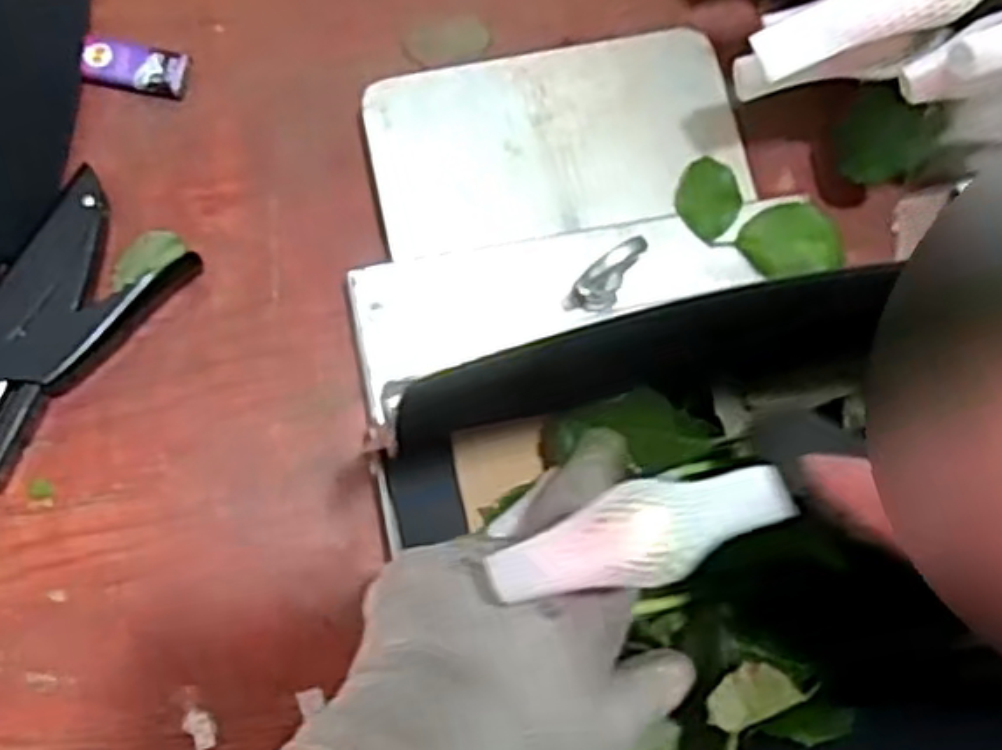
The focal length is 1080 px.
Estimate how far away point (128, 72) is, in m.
0.533
